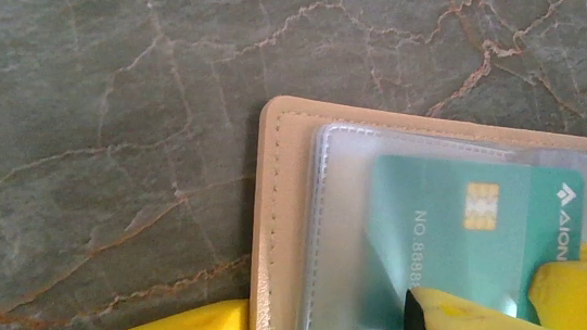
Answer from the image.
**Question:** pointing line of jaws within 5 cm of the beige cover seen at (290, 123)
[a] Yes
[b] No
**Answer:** [a]

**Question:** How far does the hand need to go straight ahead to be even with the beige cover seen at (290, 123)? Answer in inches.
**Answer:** 0.6 in

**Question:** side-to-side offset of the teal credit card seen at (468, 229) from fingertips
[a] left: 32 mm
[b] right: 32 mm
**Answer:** [b]

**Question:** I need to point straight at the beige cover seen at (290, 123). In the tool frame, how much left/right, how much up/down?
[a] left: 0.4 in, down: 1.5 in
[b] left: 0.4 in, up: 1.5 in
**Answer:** [b]

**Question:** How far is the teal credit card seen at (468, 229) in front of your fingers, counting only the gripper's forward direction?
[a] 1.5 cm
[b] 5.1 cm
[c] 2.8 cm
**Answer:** [a]

